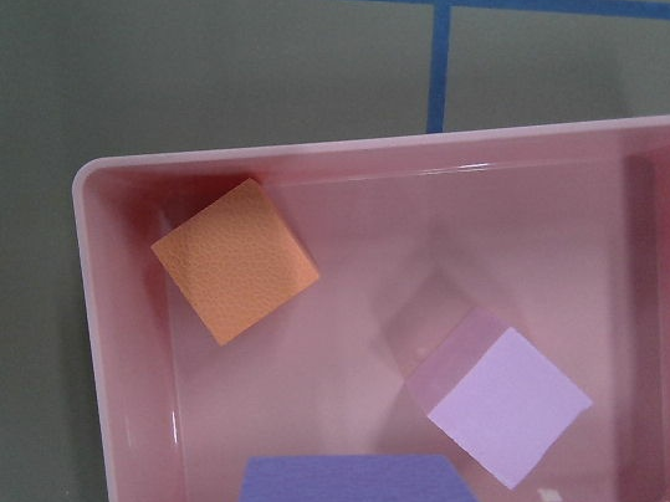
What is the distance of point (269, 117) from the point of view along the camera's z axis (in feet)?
1.137

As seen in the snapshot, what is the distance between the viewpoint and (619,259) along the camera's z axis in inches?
14.20

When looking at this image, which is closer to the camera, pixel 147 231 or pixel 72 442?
pixel 147 231

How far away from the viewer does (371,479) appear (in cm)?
13.5

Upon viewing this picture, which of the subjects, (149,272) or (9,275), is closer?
(149,272)

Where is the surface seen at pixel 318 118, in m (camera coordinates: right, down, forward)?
(-0.010, -0.080, 0.348)

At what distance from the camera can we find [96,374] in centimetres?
25.1

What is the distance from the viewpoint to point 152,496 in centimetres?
29.6

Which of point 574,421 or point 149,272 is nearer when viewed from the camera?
point 149,272

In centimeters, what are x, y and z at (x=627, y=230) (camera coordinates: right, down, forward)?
(17.9, -1.3, 36.0)

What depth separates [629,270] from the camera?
0.362 meters

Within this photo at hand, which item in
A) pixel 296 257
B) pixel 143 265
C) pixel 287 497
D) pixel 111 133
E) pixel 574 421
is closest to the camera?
pixel 287 497

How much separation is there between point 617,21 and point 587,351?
201mm

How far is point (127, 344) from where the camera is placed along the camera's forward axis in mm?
281

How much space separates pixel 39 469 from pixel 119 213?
186mm

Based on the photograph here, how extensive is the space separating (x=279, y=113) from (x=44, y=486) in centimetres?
27.4

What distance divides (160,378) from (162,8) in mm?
216

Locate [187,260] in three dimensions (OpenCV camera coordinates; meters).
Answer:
(-0.074, 0.005, 0.287)

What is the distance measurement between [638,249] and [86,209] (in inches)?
12.45

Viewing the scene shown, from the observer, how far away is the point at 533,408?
29.9cm

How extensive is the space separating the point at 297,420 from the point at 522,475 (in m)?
0.133

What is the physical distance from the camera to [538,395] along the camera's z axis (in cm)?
29.9

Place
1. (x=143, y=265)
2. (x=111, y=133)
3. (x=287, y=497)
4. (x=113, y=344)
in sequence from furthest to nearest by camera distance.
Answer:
(x=111, y=133)
(x=143, y=265)
(x=113, y=344)
(x=287, y=497)
